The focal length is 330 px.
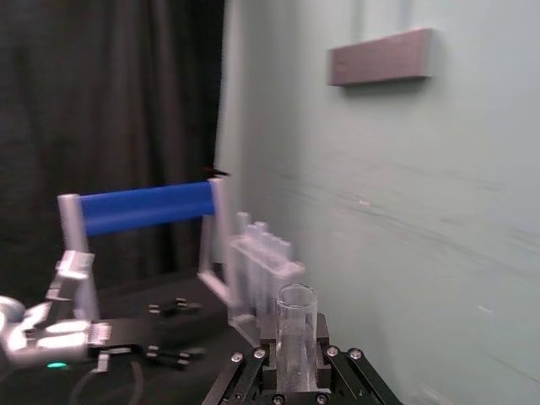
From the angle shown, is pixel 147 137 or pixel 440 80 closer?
pixel 440 80

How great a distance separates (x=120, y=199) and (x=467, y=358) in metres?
0.751

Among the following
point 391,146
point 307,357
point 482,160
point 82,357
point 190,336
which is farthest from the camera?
point 391,146

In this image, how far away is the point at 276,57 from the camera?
950mm

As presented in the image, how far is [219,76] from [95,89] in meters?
0.422

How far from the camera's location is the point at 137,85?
1.069m

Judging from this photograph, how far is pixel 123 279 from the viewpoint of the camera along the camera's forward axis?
1.135 m

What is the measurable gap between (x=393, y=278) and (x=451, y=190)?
0.806 ft

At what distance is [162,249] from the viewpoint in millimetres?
1142

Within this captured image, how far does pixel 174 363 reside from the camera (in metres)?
0.577

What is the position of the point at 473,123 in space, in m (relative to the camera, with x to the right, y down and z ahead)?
(0.349, -0.147, 0.573)

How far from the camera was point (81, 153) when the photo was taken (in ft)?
3.602

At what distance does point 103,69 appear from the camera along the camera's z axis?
3.432 ft

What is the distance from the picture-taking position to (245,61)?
107.0 cm

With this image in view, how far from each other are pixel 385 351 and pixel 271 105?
29.52 inches

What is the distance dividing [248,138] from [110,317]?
2.262 ft

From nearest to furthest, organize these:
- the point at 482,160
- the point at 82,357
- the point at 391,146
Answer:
1. the point at 82,357
2. the point at 482,160
3. the point at 391,146

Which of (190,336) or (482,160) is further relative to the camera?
(190,336)

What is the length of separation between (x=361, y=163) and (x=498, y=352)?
18.04 inches

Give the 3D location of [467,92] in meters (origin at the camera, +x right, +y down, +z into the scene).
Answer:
(0.337, -0.201, 0.574)

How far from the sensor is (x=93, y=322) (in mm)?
477

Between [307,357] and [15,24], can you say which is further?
[15,24]

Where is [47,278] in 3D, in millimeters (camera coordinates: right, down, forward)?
(-780, 243, 1137)
